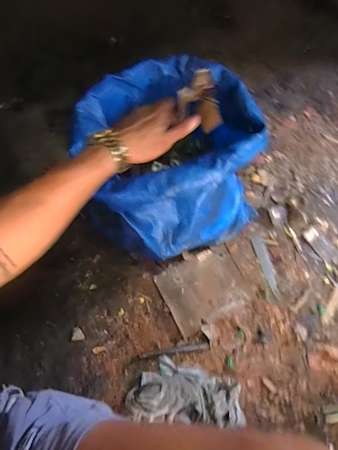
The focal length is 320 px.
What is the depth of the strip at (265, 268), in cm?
85.2
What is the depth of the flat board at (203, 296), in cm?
81.3
